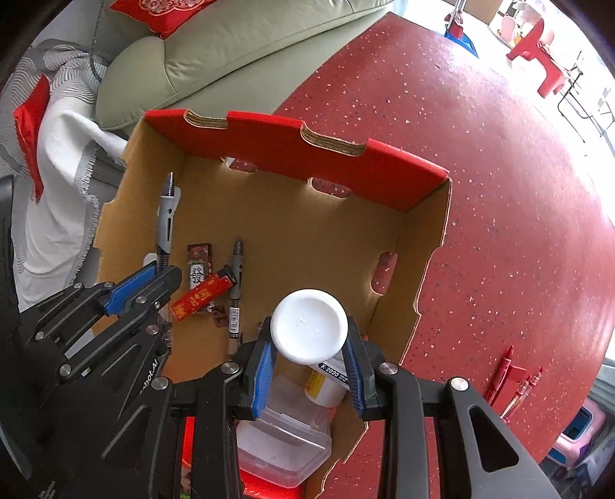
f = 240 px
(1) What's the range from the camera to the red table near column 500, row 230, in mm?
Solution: Its depth is about 195 mm.
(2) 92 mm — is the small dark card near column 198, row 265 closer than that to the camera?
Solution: no
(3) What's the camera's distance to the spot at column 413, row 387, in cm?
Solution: About 7.2 cm.
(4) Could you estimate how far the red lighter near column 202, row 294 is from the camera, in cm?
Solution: The camera is 19.6 cm from the red lighter near column 202, row 294.
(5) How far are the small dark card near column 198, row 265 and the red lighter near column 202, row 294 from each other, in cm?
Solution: roughly 2.9 cm
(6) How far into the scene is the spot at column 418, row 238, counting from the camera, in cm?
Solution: Maybe 15.4 cm.
